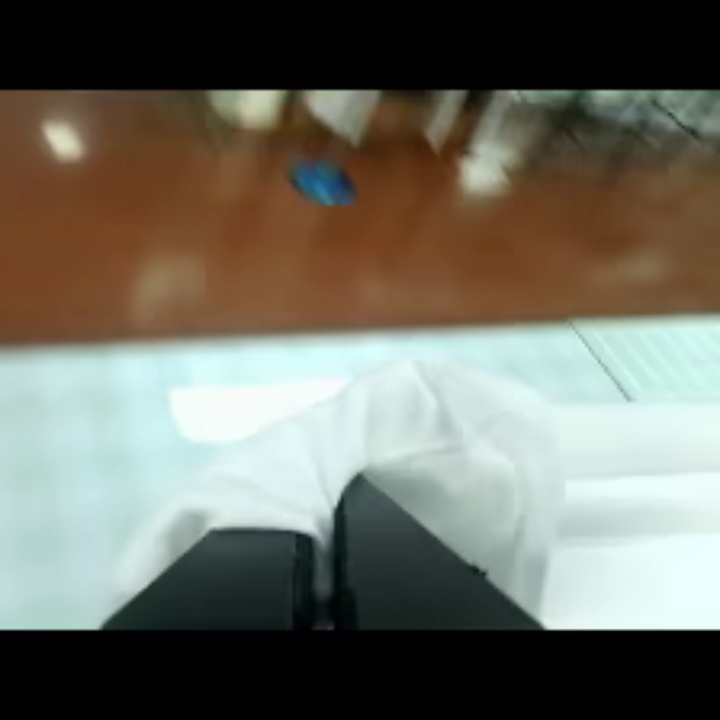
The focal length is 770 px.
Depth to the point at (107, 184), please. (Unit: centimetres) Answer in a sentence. The estimated depth of the point at (107, 184) from the camera is 101.4 centimetres.
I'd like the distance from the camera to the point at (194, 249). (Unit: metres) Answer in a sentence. The point at (194, 249) has a depth from the camera of 0.976 metres.
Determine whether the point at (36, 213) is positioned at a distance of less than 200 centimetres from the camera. Yes.
